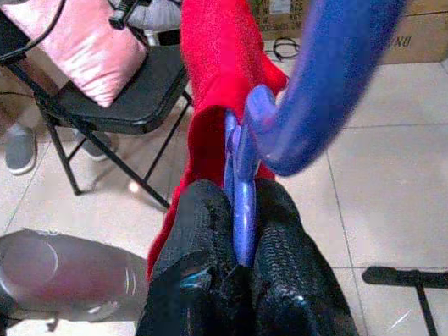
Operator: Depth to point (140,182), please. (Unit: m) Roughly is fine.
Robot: 1.05 m
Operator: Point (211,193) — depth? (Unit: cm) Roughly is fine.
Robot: 8 cm
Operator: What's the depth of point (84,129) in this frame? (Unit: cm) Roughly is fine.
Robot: 91 cm
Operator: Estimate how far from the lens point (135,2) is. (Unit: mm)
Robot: 308 mm
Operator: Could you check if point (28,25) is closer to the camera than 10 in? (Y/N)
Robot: N
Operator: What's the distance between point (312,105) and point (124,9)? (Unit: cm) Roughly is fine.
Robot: 30 cm
